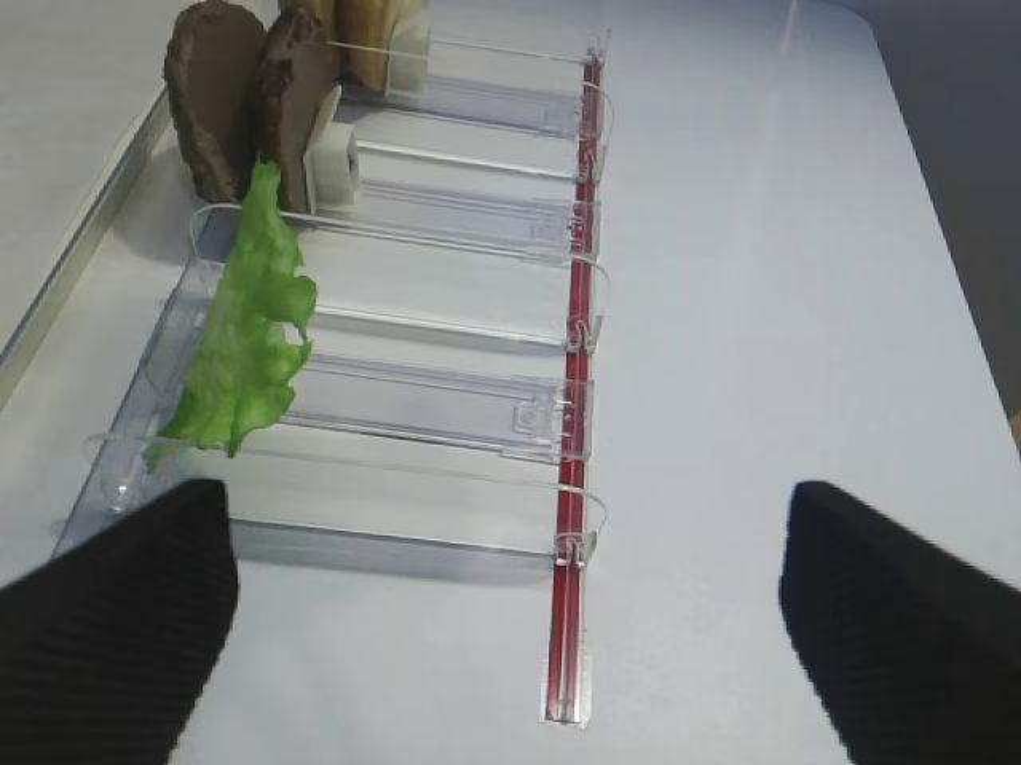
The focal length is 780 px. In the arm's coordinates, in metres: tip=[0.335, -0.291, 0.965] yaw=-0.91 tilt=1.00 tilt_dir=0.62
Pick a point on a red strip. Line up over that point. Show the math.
Red strip: at (565, 641)
Going straight down, the gripper lands at: (476, 756)
Offset right in the picture ≈ 0.031 m
Offset up in the picture ≈ 0.037 m
Picture right, in the arm's axes = (cos(yaw), sin(yaw)) = (cos(-0.91), sin(-0.91)) = (0.614, -0.790)
Picture up, in the arm's axes = (-sin(yaw), cos(yaw)) = (0.790, 0.614)
Move = offset right × picture right + offset up × picture up = 0.031 × (0.614, -0.790) + 0.037 × (0.790, 0.614) = (0.048, -0.002) m
Target = tip + move = (0.335, -0.291) + (0.048, -0.002) = (0.383, -0.293) m
Distance to move = √(0.048² + (-0.002)²) = 0.048 m
Lined up before the move (within 0.02 m)? 0.048 ≥ 0.02, so no
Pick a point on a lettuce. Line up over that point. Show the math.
Lettuce: at (240, 391)
Going straight down, the gripper lands at: (476, 756)
Offset right in the picture ≈ -0.082 m
Offset up in the picture ≈ 0.095 m
Picture right, in the arm's axes = (cos(yaw), sin(yaw)) = (cos(-0.91), sin(-0.91)) = (0.614, -0.790)
Picture up, in the arm's axes = (-sin(yaw), cos(yaw)) = (0.790, 0.614)
Move = offset right × picture right + offset up × picture up = -0.082 × (0.614, -0.790) + 0.095 × (0.790, 0.614) = (0.025, 0.123) m
Target = tip + move = (0.335, -0.291) + (0.025, 0.123) = (0.360, -0.168) m
Distance to move = √(0.025² + 0.123²) = 0.126 m
Lined up before the move (within 0.02 m)? 0.126 ≥ 0.02, so no
